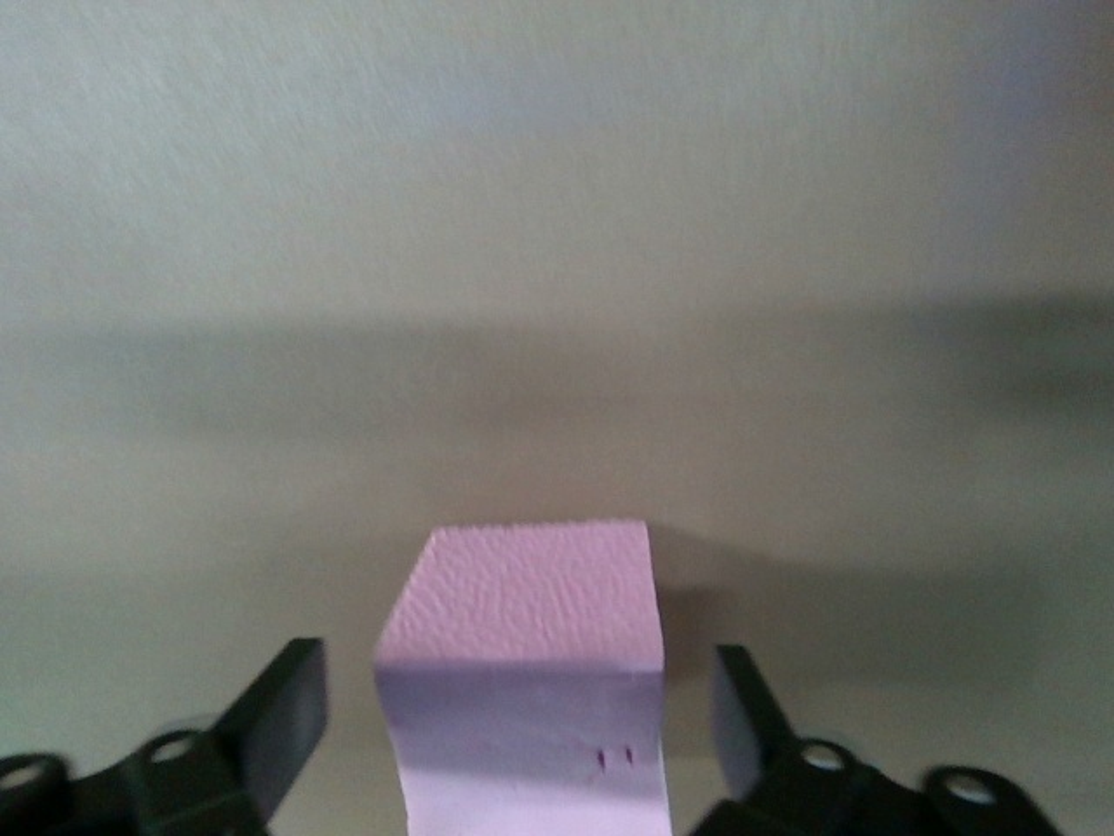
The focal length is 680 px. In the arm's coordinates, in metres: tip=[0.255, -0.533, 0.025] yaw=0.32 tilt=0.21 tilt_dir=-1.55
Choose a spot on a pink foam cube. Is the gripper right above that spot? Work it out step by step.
Pink foam cube: pixel (523, 601)
Going straight down, the gripper lands at: (520, 680)
Error right in the image ≈ 0.002 m
Error up in the image ≈ 0.026 m
Image right, in the arm's axes = (cos(yaw), sin(yaw)) = (cos(0.32), sin(0.32)) = (0.949, 0.315)
Image up, in the arm's axes = (-sin(yaw), cos(yaw)) = (-0.315, 0.949)
Move = error right × image right + error up × image up = 0.002 × (0.949, 0.315) + 0.026 × (-0.315, 0.949) = (-0.006, 0.025) m
New position = tip + move = (0.255, -0.533) + (-0.006, 0.025) = (0.249, -0.508) m
Length of the move = √((-0.006)² + 0.025²) = 0.026 m
Lined up (within 0.02 m)? 0.026 ≥ 0.02, so no
